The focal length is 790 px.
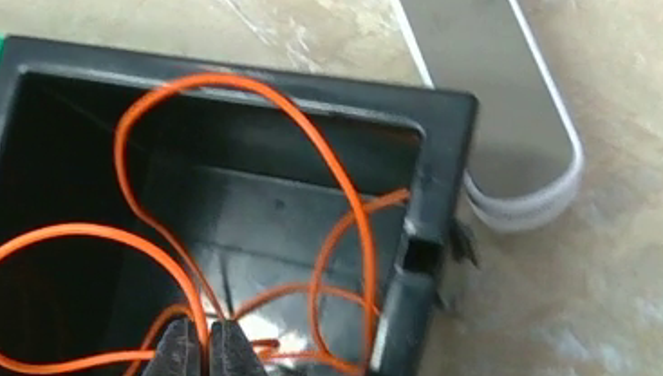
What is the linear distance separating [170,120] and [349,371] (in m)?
0.09

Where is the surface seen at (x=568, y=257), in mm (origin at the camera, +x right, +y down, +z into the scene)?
(65, 20, 232)

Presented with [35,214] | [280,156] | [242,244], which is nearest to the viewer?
[35,214]

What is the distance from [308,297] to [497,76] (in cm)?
8.3

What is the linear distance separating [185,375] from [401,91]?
0.278 feet

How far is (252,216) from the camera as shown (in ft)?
0.82

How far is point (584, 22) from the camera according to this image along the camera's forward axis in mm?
247

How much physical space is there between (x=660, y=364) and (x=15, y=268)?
17.4 centimetres

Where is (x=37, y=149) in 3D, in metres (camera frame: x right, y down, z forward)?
(-0.077, -0.010, 0.197)

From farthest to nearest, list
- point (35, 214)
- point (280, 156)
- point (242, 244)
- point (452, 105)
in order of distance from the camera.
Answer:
point (242, 244) > point (280, 156) > point (35, 214) > point (452, 105)

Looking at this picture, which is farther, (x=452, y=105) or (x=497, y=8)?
(x=497, y=8)

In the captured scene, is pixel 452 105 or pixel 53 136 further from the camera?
pixel 53 136

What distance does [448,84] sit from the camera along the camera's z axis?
0.691 feet

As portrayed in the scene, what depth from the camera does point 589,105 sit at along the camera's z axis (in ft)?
0.79

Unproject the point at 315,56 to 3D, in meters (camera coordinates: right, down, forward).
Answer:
(-0.006, -0.042, 0.263)

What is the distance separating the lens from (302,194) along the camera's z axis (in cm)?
24.7

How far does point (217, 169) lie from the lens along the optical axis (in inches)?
9.97

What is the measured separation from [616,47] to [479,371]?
0.10m

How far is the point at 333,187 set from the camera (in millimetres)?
243

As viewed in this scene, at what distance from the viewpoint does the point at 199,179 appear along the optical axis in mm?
256

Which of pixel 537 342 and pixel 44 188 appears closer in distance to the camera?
pixel 44 188

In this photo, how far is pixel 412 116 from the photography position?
0.17m

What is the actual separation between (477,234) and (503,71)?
0.05 meters
